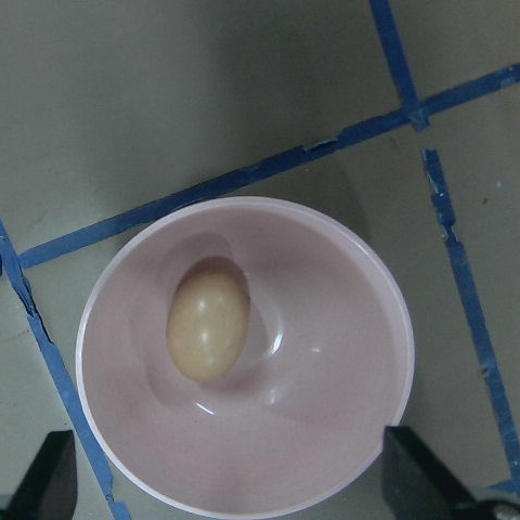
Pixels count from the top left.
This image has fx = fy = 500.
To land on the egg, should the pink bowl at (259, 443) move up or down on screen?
up
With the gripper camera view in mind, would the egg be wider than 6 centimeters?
no
